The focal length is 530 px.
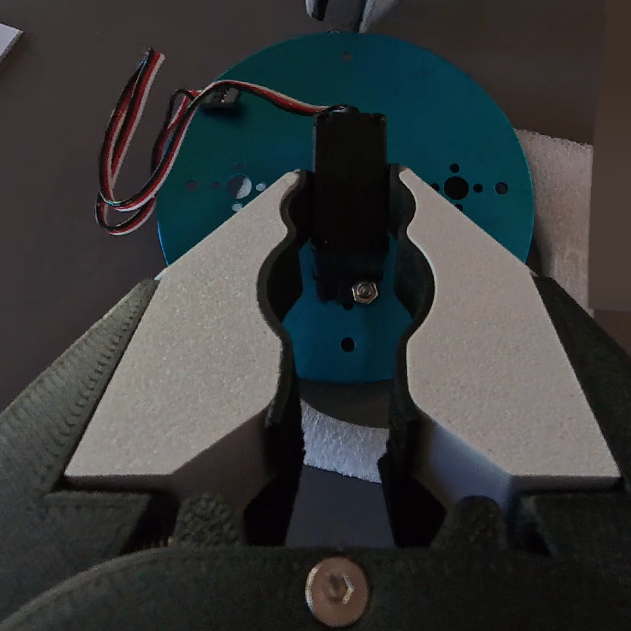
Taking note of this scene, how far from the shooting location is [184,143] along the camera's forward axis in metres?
0.172

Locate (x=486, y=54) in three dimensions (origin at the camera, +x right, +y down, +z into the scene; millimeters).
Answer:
(67, -103, 189)

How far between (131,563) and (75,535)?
0.011 metres

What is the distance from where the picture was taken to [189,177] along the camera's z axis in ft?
0.556

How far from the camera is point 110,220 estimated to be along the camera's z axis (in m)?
0.183

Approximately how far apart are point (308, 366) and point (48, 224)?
10.5 centimetres

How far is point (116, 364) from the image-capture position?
0.084 m

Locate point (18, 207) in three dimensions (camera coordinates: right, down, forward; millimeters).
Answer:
(-104, -40, 189)

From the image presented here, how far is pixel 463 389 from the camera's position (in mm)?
76

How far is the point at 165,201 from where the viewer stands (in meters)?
0.168

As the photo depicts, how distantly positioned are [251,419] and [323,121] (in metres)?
0.091

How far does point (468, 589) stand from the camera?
0.055m

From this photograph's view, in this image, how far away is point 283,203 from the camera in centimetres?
11.5

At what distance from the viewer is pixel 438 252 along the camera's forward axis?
0.326 feet

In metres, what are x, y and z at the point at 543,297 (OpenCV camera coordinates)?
(0.039, -0.004, 0.088)

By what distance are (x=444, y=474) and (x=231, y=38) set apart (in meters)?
0.188
